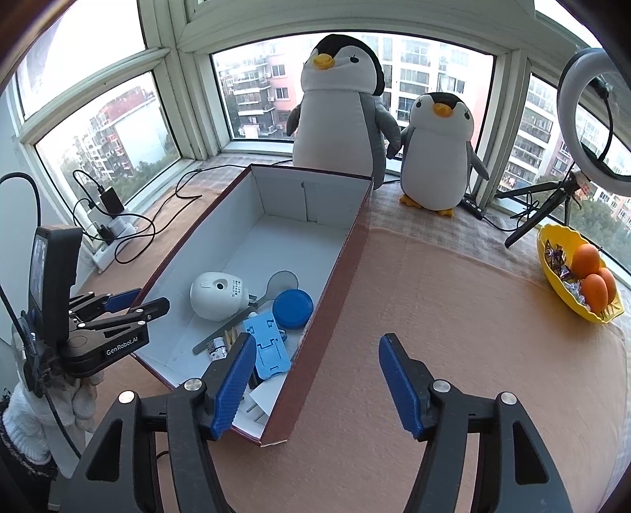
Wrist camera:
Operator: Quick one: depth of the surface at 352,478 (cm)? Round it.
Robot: approx. 18 centimetres
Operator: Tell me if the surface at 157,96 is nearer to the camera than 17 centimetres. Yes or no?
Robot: no
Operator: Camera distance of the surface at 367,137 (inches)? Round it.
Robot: approx. 14 inches
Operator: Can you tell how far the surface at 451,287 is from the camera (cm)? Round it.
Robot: approx. 31 centimetres
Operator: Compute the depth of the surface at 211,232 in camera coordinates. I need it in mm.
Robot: approx. 301 millimetres
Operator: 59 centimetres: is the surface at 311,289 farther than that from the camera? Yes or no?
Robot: no
